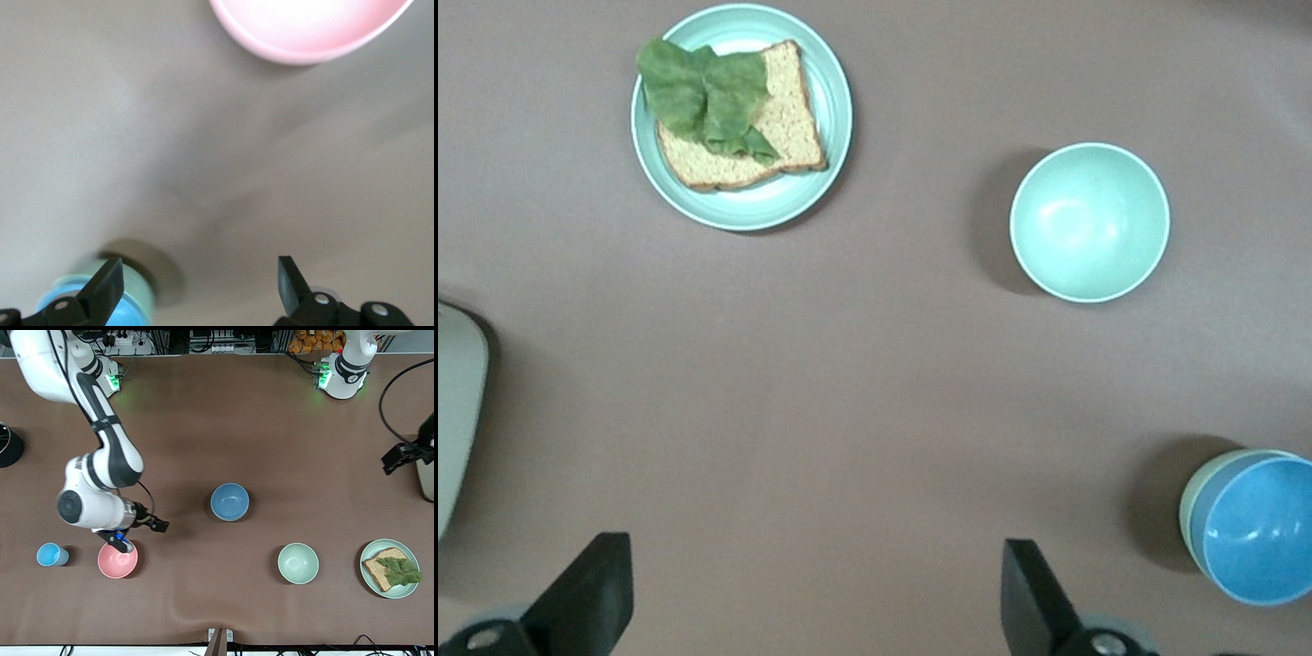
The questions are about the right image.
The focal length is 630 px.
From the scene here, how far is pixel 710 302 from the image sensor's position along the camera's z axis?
0.597 m

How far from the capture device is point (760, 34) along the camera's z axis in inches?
22.40

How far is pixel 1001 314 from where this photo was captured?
59.7cm

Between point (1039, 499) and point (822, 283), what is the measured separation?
294mm

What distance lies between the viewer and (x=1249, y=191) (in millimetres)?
588

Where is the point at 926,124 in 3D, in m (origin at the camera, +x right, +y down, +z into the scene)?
(0.047, -0.188, 0.584)

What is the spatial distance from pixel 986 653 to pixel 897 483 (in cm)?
19.2

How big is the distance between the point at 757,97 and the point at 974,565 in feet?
1.577

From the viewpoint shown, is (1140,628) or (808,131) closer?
(808,131)

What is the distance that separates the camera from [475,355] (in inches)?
22.22

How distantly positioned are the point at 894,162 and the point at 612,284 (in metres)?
0.291

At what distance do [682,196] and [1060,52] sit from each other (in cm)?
36.9

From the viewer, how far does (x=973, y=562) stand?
2.002 feet

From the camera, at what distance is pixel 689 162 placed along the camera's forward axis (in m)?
0.565

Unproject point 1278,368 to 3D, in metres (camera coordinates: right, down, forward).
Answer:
(0.380, 0.038, 0.599)

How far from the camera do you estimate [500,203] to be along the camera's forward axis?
590 mm

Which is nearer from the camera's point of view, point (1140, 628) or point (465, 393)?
point (465, 393)

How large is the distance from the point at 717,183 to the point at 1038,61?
1.026ft

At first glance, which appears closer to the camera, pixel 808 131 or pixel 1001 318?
pixel 808 131

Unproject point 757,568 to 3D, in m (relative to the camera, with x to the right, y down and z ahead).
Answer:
(-0.116, 0.237, 0.612)

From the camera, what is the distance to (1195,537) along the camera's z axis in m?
0.549
